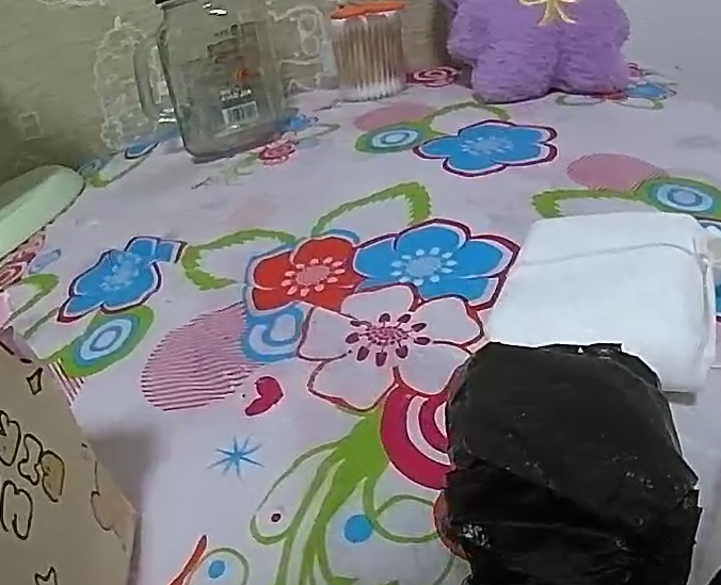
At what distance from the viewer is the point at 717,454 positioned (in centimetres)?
16.1

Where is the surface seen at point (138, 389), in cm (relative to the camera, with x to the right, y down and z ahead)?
(-9.0, 3.3, 25.1)

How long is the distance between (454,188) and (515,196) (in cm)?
3.5

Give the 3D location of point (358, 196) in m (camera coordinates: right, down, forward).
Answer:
(-0.002, -0.052, 0.353)

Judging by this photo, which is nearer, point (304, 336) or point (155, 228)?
point (304, 336)

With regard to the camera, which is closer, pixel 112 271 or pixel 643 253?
pixel 643 253

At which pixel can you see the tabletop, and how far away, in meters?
[270,492], 0.188 meters

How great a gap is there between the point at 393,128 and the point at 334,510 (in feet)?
1.050

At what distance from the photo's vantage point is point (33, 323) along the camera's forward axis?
0.335 metres

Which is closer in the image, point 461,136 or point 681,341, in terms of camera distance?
point 681,341

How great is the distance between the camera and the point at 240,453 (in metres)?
0.205

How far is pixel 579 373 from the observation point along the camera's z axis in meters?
0.111

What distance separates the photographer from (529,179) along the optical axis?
33.4 cm

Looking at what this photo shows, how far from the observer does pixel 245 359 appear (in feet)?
0.814

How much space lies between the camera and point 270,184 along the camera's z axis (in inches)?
15.70

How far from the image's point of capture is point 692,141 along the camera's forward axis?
1.183 feet

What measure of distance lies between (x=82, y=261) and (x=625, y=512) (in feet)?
1.202

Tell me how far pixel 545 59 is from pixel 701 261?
0.945 feet
